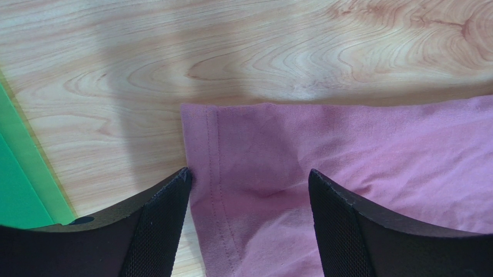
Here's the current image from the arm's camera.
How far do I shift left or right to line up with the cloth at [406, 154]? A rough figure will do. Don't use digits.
eleven centimetres to the right
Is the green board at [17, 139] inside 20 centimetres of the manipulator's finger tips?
yes
